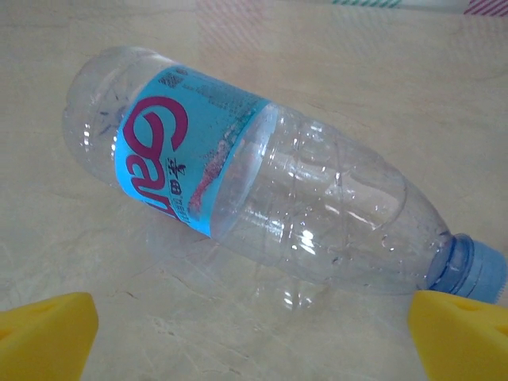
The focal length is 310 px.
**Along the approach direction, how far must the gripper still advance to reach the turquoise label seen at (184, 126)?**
5.0 centimetres

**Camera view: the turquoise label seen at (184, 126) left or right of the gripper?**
Left

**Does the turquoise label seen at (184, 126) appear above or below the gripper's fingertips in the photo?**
Above

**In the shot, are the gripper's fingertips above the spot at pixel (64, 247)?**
No

